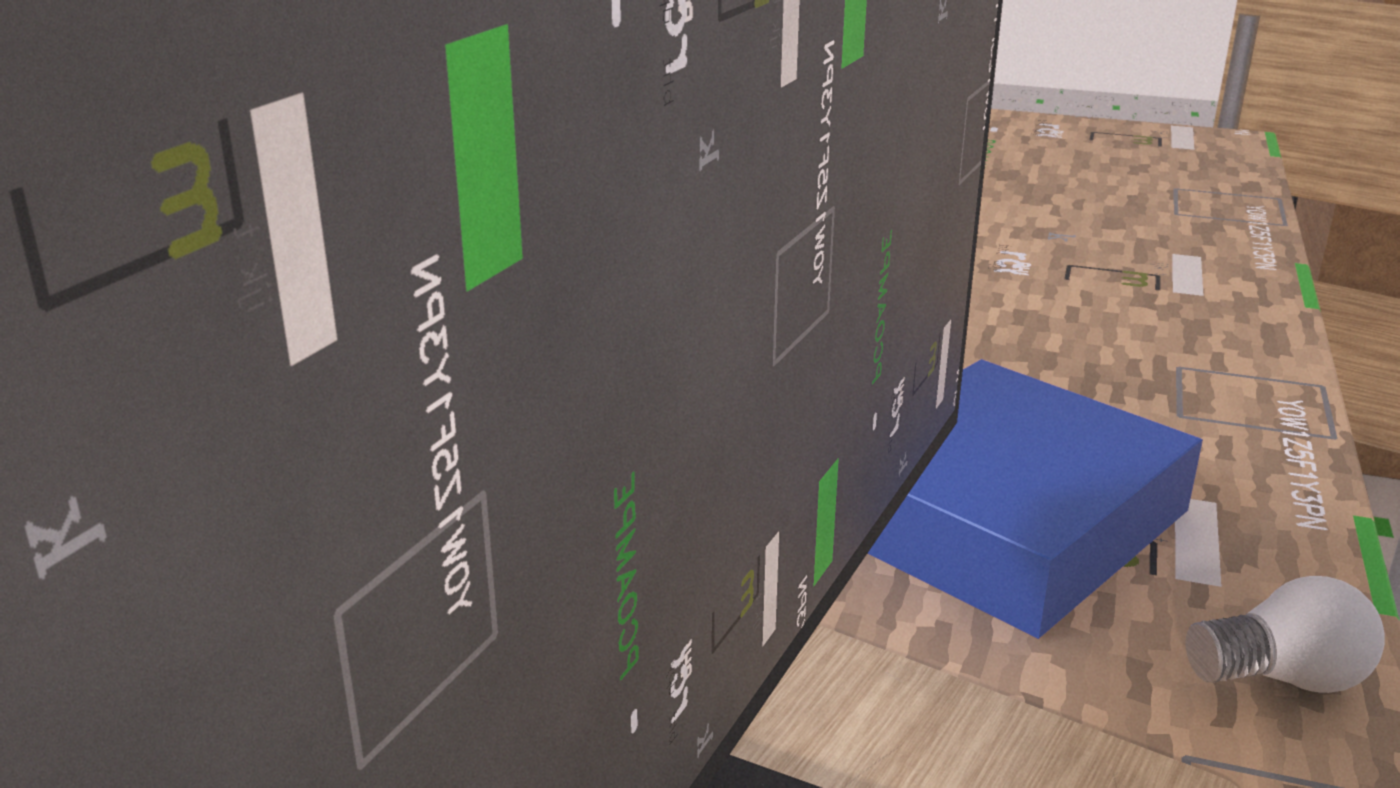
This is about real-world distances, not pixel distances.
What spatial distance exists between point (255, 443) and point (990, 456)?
512mm

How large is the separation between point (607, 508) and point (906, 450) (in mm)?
242

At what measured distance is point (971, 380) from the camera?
2.369 feet

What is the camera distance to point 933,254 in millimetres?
477

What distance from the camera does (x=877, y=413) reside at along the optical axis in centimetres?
45.6

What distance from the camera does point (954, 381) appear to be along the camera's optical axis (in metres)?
0.551

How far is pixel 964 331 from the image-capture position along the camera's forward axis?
1.805 feet

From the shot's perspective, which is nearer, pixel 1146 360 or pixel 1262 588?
pixel 1262 588

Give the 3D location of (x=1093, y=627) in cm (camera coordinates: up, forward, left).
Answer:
(-10.7, 60.0, -18.0)

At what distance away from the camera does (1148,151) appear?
1245 millimetres

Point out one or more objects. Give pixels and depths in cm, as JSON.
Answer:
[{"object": "bulb", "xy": [1294, 638], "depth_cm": 53.8}]

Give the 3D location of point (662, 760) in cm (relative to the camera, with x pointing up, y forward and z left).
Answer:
(-9.6, 34.3, 1.0)

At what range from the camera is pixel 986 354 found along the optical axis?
2.798ft

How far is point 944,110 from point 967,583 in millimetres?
248

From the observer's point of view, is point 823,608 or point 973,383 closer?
point 823,608

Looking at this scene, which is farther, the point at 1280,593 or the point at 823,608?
the point at 1280,593

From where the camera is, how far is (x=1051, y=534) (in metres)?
0.588

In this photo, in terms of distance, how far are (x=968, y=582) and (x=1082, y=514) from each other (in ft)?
0.199
